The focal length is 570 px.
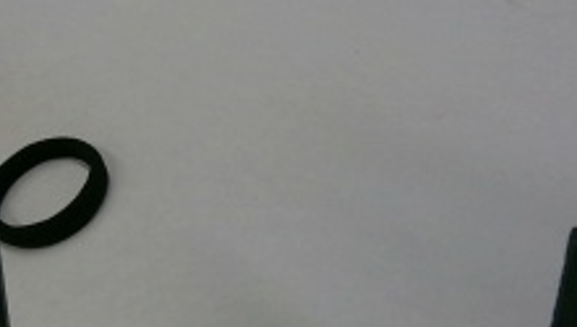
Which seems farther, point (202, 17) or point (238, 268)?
point (202, 17)

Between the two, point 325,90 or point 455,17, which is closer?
point 325,90

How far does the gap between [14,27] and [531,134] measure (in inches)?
9.43

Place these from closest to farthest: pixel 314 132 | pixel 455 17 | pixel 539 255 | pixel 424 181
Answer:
pixel 539 255, pixel 424 181, pixel 314 132, pixel 455 17

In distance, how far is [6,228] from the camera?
7.11 inches

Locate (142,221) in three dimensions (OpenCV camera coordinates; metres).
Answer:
(-0.049, 0.019, 0.184)

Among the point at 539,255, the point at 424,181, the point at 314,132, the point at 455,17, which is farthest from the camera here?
the point at 455,17

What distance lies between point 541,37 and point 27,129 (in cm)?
20.5

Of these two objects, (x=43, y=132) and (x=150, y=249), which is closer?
(x=150, y=249)

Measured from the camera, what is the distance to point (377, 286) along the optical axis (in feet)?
0.529

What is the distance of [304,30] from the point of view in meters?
0.250

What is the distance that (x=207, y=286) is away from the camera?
0.165m

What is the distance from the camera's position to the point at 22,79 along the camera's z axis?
0.807 ft

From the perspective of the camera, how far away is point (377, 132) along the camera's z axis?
0.669 feet

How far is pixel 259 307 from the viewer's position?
6.26 inches

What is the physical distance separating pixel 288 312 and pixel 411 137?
7.8cm

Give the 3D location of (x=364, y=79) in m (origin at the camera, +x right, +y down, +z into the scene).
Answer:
(0.028, -0.031, 0.224)

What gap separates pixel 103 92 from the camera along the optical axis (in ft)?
0.769

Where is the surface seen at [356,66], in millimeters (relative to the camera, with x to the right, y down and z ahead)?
(26, -37, 230)

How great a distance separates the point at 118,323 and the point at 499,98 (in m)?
0.150

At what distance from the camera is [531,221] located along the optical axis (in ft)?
0.568

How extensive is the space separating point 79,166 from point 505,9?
0.181m

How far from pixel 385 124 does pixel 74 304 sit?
0.396 ft
